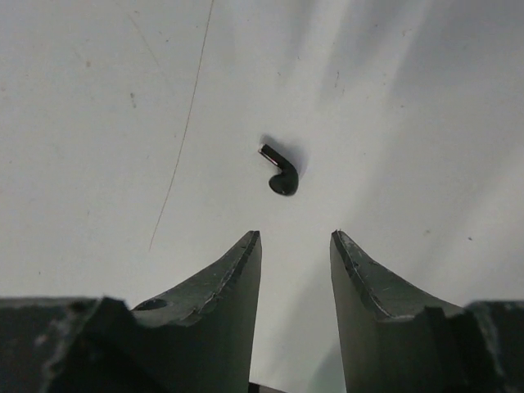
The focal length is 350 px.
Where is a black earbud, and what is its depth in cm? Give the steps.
Pixel: (285, 180)
Opposite edges: (275, 151), (288, 195)
Apparent size = sqrt((288 - 275)^2 + (195 - 151)^2) = 46 px
True size ≈ 2.6 cm
Distance = focal length * true size / apparent size = 350 * 2.6 / 46 = 19.8 cm
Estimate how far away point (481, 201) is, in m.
0.202
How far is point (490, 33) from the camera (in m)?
0.165
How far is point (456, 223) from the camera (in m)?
0.209
